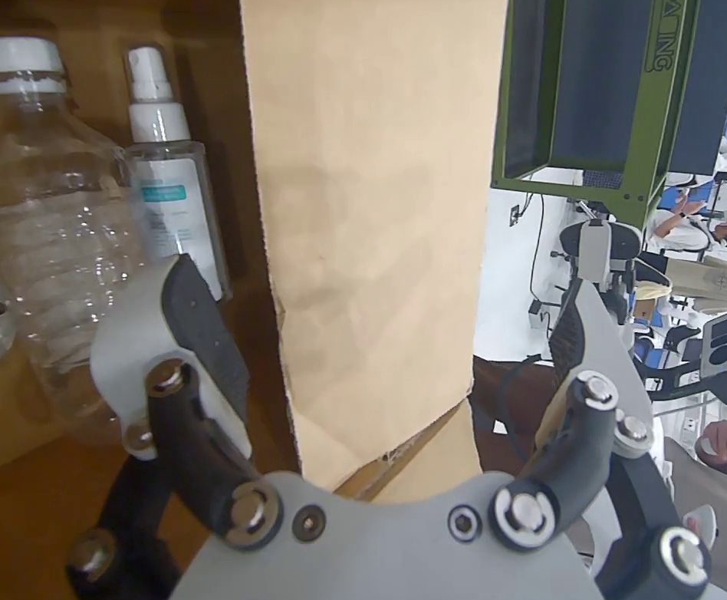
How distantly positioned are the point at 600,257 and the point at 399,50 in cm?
22.7

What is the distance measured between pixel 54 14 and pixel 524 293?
2.676 m

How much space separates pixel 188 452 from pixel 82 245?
0.451 feet

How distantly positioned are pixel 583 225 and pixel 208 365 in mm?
284

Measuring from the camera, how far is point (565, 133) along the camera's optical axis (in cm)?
99.5

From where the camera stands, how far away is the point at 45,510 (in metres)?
0.179

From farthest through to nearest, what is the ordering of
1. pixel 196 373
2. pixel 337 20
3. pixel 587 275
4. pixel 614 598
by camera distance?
pixel 587 275
pixel 337 20
pixel 196 373
pixel 614 598

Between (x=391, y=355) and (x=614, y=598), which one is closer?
(x=614, y=598)

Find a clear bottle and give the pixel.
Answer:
(51, 225)

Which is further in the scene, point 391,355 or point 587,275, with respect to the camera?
point 587,275

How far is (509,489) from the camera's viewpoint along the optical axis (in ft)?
0.199

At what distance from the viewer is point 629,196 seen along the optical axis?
67.8 centimetres

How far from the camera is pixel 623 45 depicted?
815 millimetres

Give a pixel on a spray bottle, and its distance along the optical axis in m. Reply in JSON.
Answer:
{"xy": [169, 179], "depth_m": 0.183}

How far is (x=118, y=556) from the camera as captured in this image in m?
0.072

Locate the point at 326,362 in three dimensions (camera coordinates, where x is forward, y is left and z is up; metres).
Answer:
(0.164, 0.016, -0.027)

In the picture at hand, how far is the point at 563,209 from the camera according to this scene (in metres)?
2.763

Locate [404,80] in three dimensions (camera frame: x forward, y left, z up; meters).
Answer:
(0.136, -0.016, 0.087)

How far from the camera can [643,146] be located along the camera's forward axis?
2.030ft
